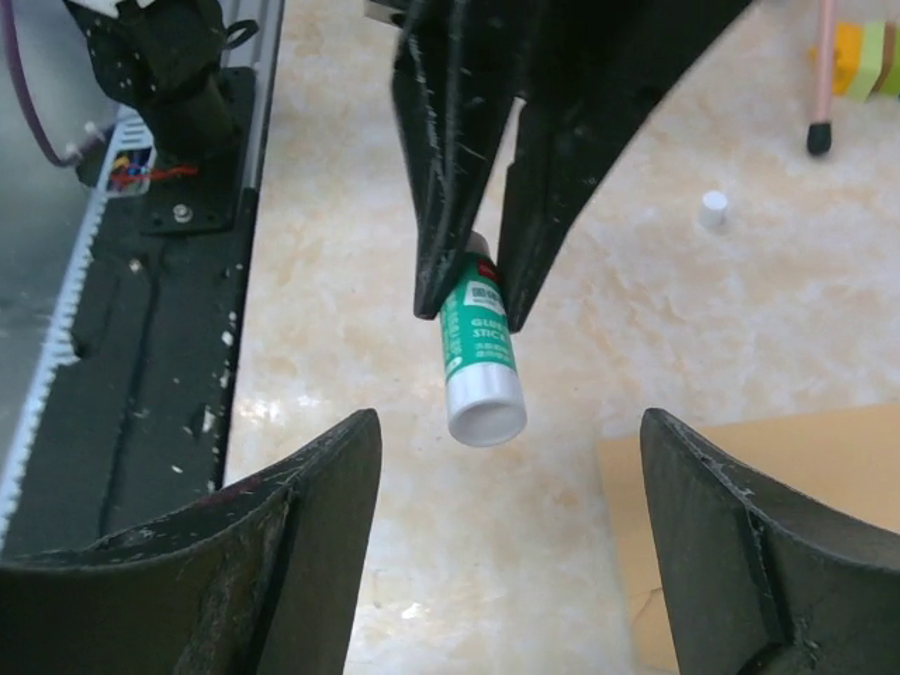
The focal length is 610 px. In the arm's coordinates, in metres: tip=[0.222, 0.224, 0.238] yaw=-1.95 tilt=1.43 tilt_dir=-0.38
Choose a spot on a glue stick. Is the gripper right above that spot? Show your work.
Glue stick: pixel (484, 393)
Where the gripper would land: (511, 425)
Error right in the picture ≈ -0.006 m
Error up in the picture ≈ 0.005 m
Picture right, in the arm's axes = (cos(yaw), sin(yaw)) = (cos(-1.95), sin(-1.95)) = (-0.370, -0.929)
Picture up, in the arm's axes = (-sin(yaw), cos(yaw)) = (0.929, -0.370)
Move = error right × picture right + error up × picture up = -0.006 × (-0.370, -0.929) + 0.005 × (0.929, -0.370) = (0.007, 0.004) m
New position = tip + move = (0.222, 0.224) + (0.007, 0.004) = (0.229, 0.228) m
Distance to move = √(0.007² + 0.004²) = 0.008 m
Lined up (within 0.02 m)? 0.008 < 0.02, so yes
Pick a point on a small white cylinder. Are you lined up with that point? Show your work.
Small white cylinder: pixel (712, 211)
Where the gripper would land: (511, 425)
Error right in the picture ≈ 0.154 m
Error up in the picture ≈ 0.271 m
Picture right, in the arm's axes = (cos(yaw), sin(yaw)) = (cos(-1.95), sin(-1.95)) = (-0.370, -0.929)
Picture up, in the arm's axes = (-sin(yaw), cos(yaw)) = (0.929, -0.370)
Move = error right × picture right + error up × picture up = 0.154 × (-0.370, -0.929) + 0.271 × (0.929, -0.370) = (0.195, -0.243) m
New position = tip + move = (0.222, 0.224) + (0.195, -0.243) = (0.417, -0.019) m
Distance to move = √(0.195² + (-0.243)²) = 0.312 m
Lined up (within 0.02 m)? 0.312 ≥ 0.02, so no
